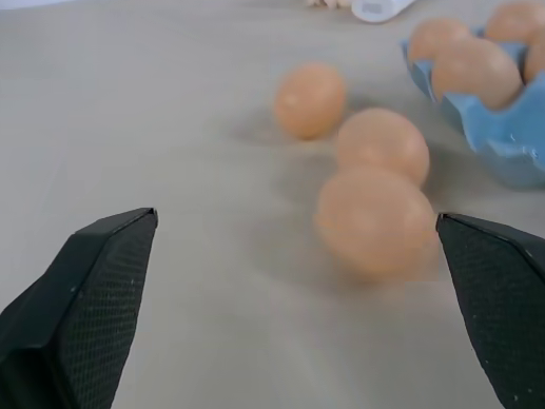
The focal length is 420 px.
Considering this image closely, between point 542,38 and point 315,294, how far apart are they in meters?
0.180

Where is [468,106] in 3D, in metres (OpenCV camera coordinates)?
(0.094, -0.047, 0.199)

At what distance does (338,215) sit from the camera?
15.3 cm

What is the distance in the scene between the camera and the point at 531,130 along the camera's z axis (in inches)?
7.70

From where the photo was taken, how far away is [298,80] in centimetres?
23.6

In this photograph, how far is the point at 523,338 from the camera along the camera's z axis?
0.232 ft

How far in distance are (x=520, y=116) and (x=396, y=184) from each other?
0.093m

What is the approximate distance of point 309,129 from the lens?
0.775 ft

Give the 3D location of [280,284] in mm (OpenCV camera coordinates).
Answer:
(3, 31, 161)

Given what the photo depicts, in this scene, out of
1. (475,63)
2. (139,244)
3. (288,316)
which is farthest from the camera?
(475,63)

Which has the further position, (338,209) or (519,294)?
(338,209)

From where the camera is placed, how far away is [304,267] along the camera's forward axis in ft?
0.547

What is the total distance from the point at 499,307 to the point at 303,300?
0.275 feet

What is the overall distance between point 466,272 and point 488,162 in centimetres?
12.1

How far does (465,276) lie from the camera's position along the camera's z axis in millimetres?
91

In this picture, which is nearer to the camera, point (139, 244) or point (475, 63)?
point (139, 244)

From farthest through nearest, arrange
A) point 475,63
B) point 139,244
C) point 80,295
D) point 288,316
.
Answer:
point 475,63, point 288,316, point 139,244, point 80,295

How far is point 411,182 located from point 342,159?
0.120 ft

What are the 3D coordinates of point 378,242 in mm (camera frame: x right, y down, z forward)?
(36, 13, 141)

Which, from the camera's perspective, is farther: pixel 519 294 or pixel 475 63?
pixel 475 63

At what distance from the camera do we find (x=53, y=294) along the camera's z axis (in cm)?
6.3

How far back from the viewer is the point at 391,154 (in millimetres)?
179

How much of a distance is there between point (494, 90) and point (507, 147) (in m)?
0.036
